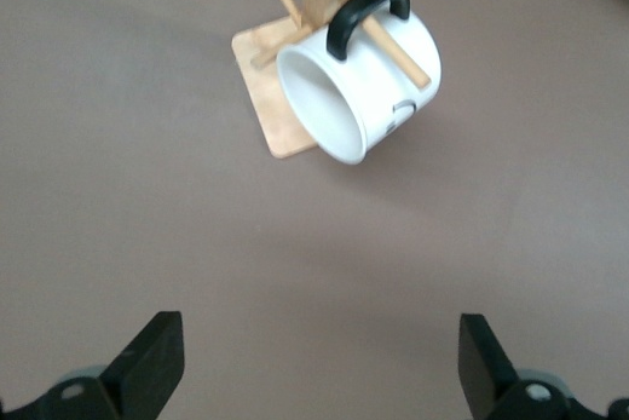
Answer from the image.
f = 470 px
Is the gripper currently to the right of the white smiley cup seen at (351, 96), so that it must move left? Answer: no
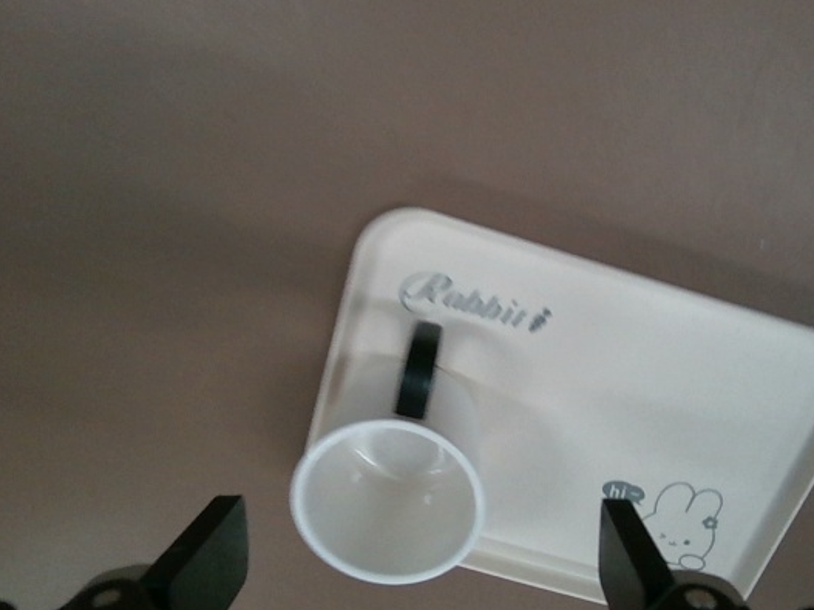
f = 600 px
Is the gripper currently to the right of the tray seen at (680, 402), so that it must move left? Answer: no
